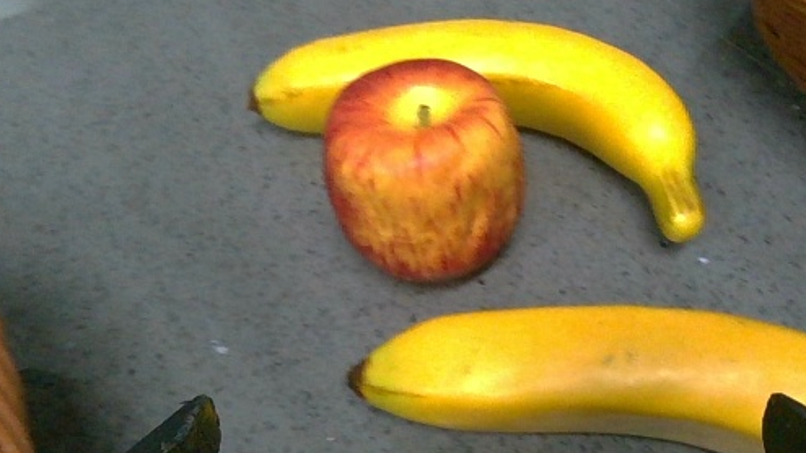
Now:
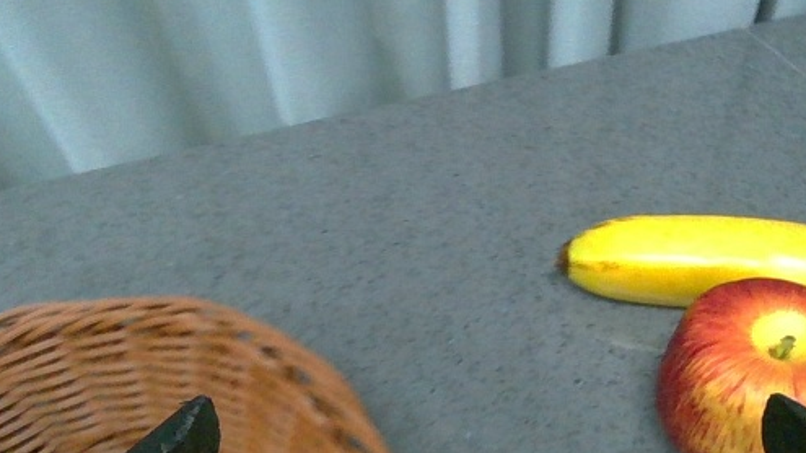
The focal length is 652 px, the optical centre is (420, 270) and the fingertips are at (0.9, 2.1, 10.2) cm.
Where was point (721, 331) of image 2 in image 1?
[354, 113]
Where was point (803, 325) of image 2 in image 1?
[438, 93]
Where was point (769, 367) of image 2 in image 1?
[396, 136]
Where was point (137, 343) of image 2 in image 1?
out of view
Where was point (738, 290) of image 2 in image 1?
[378, 75]
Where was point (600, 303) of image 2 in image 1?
[305, 141]
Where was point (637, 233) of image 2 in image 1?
[316, 56]
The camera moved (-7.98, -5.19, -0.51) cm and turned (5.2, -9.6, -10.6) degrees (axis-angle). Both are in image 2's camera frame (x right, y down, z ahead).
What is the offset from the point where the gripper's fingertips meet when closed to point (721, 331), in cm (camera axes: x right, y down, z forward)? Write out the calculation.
Same point in image 1: (354, 113)
Lens distortion: small
With the camera's turn undone = (354, 113) rotated by (-5.2, 9.6, 10.6) degrees = (487, 175)
Disparity in x = 487 - 721 = -234 px
Pixels from centre = 487 - 420 = 67 px
Depth = (focal length · move right - pixels from centre · move ahead) / disparity = (652 · (-7.98) - 67 · (-0.51)) / (-234) = (-5202.96 - (-34.17)) / (-234) = -5168.79 / (-234) = 22.1 cm
Right of the camera = (x - centre x) · depth / focal length = (721 - 420) · 22.1 / 652 = 10.2 cm
Down from the camera = (y - centre y) · depth / focal length = (331 - 270) · 22.1 / 652 = 2.1 cm
From the fingertips = (right, down, depth) - fingertips = (10.2, 2.1, 22.1) - (0.9, 2.1, 10.2) = (9.3, 0.0, 11.9) cm
Between the fingers? no
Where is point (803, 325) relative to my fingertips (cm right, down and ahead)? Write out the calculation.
Same point in image 1: (438, 93)
Lens distortion: small
With the camera's turn undone = (438, 93) rotated by (-5.2, 9.6, 10.6) degrees = (574, 168)
Disparity in x = 574 - 803 = -229 px
Pixels from centre = 574 - 420 = 154 px
Depth = (focal length · move right - pixels from centre · move ahead) / disparity = (652 · (-7.98) - 154 · (-0.51)) / (-229) = (-5202.96 - (-78.54)) / (-229) = -5124.42 / (-229) = 22.4 cm
Right of the camera = (x - centre x) · depth / focal length = (803 - 420) · 22.4 / 652 = 13.2 cm
Down from the camera = (y - centre y) · depth / focal length = (325 - 270) · 22.4 / 652 = 1.9 cm
From the fingertips = (right, down, depth) - fingertips = (13.2, 1.9, 22.4) - (0.9, 2.1, 10.2) = (12.3, -0.2, 12.2) cm
Between the fingers? no
